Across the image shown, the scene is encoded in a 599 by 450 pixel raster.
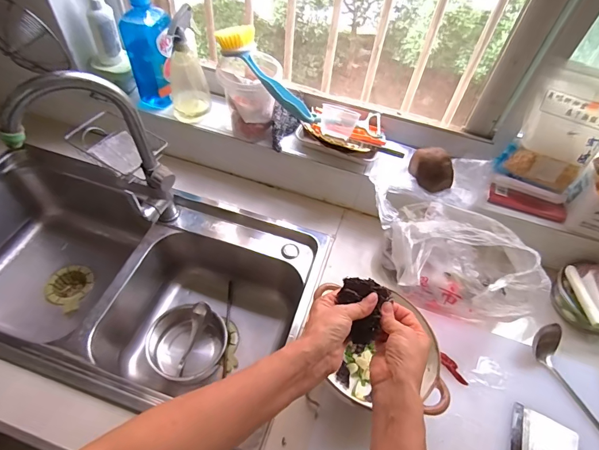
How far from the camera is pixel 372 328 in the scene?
1.533ft

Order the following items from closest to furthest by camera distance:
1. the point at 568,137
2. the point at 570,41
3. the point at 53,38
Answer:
1. the point at 570,41
2. the point at 568,137
3. the point at 53,38

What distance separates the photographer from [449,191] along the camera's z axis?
2.416 ft

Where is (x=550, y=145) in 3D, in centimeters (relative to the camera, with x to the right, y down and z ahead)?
(44.9, -14.3, 66.4)

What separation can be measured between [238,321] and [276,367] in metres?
0.54

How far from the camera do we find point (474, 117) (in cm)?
73.3

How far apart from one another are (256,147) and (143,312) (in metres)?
0.43

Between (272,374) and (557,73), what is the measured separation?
2.127 feet

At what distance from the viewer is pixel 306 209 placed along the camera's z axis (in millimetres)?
848

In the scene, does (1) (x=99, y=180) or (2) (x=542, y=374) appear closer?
(2) (x=542, y=374)

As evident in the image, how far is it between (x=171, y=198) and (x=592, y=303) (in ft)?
2.68

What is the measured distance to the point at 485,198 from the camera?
72.8 centimetres

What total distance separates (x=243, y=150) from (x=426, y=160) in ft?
1.26

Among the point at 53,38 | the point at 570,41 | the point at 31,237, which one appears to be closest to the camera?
the point at 570,41

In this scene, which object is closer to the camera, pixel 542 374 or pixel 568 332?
pixel 542 374

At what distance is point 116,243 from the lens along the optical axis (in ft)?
3.43

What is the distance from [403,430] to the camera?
369mm

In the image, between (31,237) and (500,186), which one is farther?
(31,237)

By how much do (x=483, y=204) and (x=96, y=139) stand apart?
806 mm

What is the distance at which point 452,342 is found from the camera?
0.68 m

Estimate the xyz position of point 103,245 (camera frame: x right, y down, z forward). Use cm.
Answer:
(-54.3, 5.6, 102.5)

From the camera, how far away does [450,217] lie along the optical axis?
2.194ft

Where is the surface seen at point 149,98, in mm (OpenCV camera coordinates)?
(-344, -290, 849)
